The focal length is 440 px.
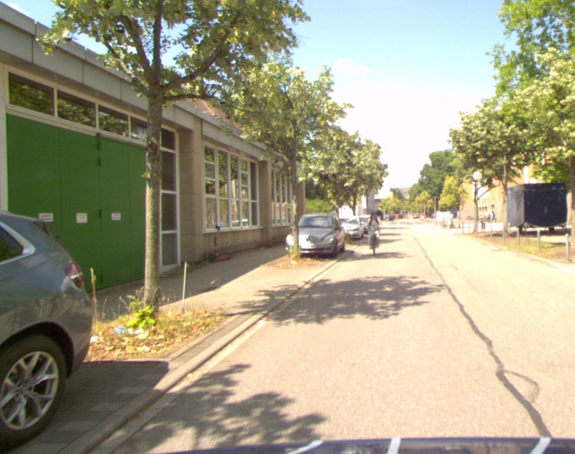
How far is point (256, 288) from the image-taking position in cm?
1097

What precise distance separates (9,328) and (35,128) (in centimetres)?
708

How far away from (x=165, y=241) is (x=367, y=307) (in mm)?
8263

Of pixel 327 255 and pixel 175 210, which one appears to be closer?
pixel 175 210

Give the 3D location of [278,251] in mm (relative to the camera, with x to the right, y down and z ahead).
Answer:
(-155, 1091, 20095)

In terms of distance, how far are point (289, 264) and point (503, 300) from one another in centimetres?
790

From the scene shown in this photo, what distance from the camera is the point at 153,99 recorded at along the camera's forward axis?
616 cm

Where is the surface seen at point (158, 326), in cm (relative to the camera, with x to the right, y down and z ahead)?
(-153, 128, 632)

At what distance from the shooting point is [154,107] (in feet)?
20.3

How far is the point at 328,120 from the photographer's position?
540 inches

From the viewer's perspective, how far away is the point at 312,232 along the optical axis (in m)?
15.9

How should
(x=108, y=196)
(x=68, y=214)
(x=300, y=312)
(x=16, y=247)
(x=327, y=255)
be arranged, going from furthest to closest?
(x=327, y=255) → (x=108, y=196) → (x=68, y=214) → (x=300, y=312) → (x=16, y=247)

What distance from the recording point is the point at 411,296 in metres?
8.55

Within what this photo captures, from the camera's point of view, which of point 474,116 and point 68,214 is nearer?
point 68,214

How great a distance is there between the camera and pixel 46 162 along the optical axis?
9.76 m

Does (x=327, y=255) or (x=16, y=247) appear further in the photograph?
(x=327, y=255)

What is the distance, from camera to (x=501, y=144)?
61.7ft

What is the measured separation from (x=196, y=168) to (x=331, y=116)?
4.42 metres

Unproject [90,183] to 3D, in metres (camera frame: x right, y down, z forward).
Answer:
(-4.00, -0.96, 10.87)

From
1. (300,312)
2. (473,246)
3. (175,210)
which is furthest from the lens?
(473,246)

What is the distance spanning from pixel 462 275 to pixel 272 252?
10.4 meters

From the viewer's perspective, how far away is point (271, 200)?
72.2 feet

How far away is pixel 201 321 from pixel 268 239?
14.7 m
